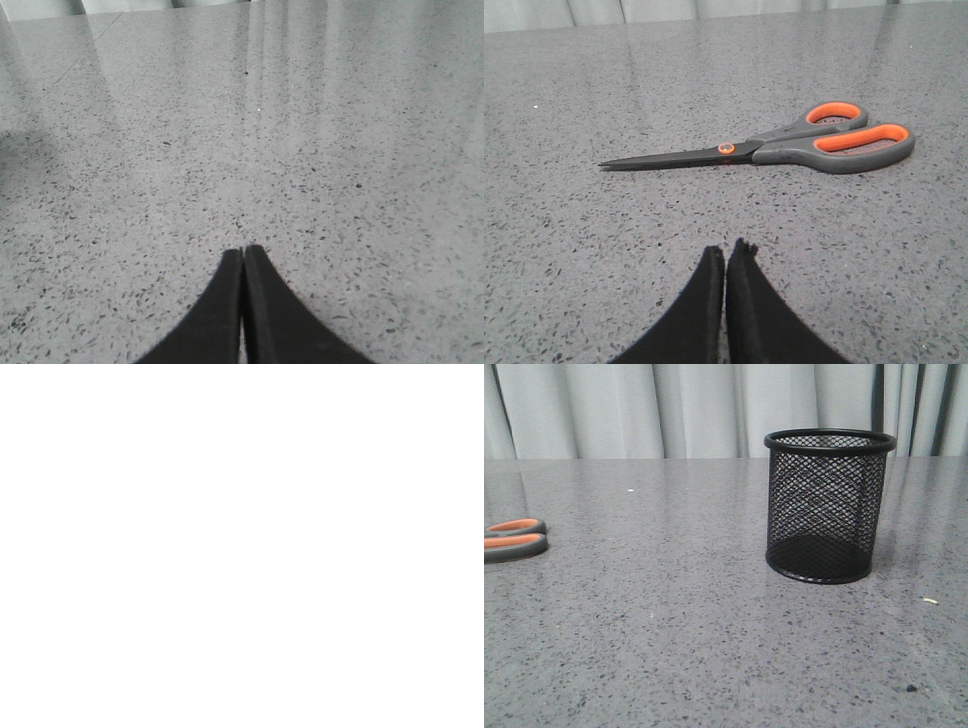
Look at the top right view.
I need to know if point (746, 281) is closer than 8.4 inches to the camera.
yes
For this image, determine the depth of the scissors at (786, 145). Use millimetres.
238 millimetres
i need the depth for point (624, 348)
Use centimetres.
14.2 centimetres
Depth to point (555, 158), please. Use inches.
10.0 inches
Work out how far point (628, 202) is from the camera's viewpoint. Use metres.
0.213 metres
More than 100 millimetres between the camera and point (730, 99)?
yes
